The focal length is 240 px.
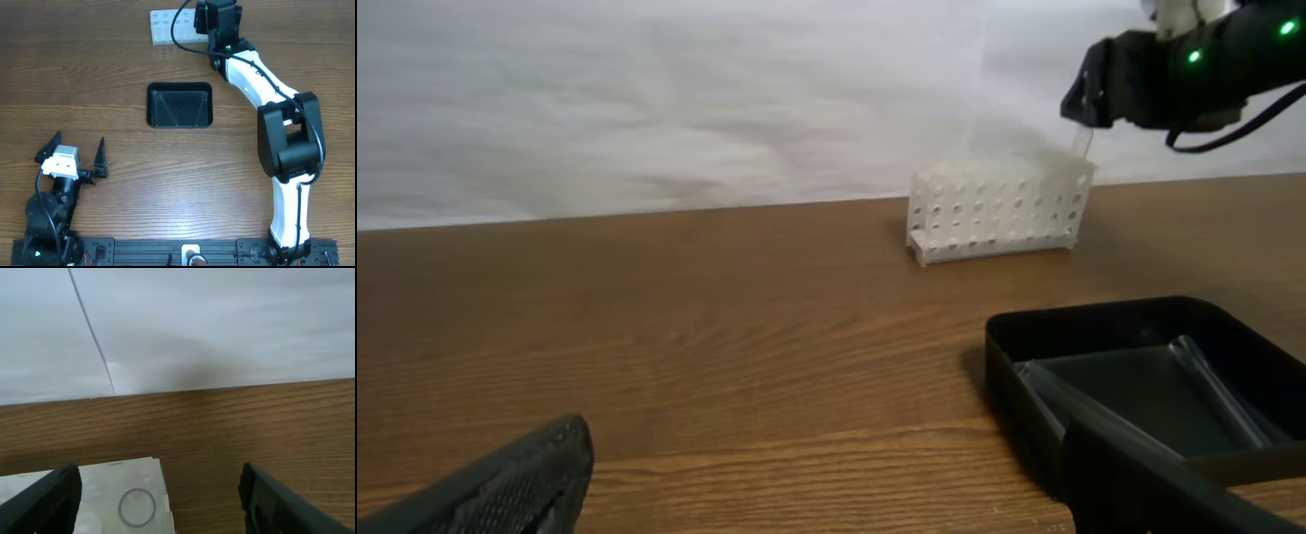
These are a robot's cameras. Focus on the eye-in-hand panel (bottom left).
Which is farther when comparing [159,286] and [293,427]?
[293,427]

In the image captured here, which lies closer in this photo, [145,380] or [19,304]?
[19,304]

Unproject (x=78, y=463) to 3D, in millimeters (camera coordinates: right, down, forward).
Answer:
(-106, 67, 252)

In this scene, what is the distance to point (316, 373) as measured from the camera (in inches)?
12.17

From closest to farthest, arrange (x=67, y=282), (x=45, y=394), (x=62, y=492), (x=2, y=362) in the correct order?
(x=62, y=492) < (x=67, y=282) < (x=2, y=362) < (x=45, y=394)

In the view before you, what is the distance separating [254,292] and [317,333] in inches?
3.68

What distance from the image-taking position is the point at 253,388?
311 millimetres

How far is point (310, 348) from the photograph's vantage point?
27.7 cm

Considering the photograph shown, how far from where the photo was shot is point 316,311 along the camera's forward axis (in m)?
0.239

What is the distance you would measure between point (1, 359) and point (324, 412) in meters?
0.361

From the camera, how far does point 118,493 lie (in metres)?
0.148

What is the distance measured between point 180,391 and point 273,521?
0.246m

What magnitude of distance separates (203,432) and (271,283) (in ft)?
0.517

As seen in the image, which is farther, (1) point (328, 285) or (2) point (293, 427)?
(2) point (293, 427)

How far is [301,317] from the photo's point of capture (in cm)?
24.3

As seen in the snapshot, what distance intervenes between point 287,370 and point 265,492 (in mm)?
255

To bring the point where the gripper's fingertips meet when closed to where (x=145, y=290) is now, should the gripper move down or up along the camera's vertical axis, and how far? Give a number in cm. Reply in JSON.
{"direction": "up", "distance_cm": 12.5}

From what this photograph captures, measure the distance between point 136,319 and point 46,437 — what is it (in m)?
0.172

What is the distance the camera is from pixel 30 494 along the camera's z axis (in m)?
0.066

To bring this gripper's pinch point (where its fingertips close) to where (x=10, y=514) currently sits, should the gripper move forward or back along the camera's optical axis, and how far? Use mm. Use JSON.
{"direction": "back", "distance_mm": 43}

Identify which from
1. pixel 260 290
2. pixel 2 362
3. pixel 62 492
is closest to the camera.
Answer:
pixel 62 492

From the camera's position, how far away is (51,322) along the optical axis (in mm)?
215

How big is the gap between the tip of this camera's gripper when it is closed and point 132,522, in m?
0.061

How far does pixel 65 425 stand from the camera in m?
0.280

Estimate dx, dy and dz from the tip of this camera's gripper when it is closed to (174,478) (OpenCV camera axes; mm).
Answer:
(4, 47, 147)

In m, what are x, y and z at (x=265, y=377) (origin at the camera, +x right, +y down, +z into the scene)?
(0.107, -0.028, 0.305)

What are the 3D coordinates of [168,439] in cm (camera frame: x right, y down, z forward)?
(-1.1, 4.4, 27.1)
